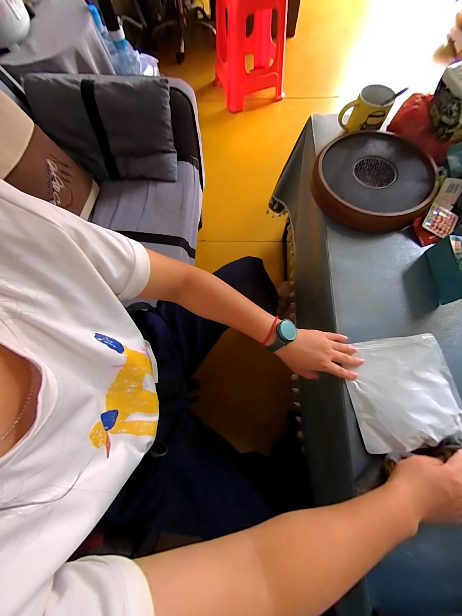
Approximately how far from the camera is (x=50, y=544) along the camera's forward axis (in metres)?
0.15

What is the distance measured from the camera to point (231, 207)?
1.68 meters

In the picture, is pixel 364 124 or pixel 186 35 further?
pixel 186 35

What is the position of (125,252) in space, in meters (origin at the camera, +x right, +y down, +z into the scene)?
(-0.137, -0.071, 0.280)

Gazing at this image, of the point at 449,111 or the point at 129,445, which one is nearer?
the point at 129,445

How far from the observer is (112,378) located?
0.28 meters

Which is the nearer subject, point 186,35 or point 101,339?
point 101,339

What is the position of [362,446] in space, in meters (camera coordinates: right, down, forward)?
(0.221, 0.234, 0.365)

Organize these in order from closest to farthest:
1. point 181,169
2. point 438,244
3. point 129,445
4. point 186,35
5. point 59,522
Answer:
point 59,522
point 129,445
point 438,244
point 181,169
point 186,35

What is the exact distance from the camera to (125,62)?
1.03 metres

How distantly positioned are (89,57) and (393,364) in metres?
1.54

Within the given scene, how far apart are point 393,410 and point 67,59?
1.47 m

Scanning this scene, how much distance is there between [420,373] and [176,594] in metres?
0.45

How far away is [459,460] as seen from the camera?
317 mm

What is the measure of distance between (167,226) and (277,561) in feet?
2.98

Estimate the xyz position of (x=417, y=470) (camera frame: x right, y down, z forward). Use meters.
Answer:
(0.266, 0.231, 0.307)

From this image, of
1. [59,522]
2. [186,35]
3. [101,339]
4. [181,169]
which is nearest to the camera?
[59,522]

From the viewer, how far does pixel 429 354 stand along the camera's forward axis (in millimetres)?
392

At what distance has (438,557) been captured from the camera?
1.158 ft

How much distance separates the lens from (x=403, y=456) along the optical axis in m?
0.34

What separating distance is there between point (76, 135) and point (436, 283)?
1.14m

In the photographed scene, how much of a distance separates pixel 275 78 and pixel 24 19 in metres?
1.31

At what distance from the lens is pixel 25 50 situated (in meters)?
0.80
